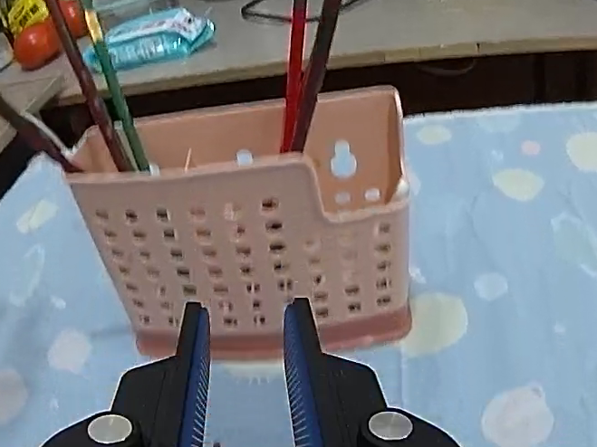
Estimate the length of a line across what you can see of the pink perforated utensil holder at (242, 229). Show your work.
Actual size ≈ 17.7 cm
Opposite edges: (99, 252), (408, 213)
Apparent size = √((408 - 99)² + (252 - 213)²) = 311 px
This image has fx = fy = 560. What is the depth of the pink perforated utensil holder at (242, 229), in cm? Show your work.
Distance from the camera = focal length × actual size / apparent size = 560 × 17.7 / 311 = 31.9 cm
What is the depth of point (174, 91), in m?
0.769
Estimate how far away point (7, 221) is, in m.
0.539
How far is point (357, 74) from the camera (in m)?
0.727
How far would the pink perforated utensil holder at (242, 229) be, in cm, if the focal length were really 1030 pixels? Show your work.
Distance from the camera = focal length × actual size / apparent size = 1030 × 17.7 / 311 = 58.6 cm
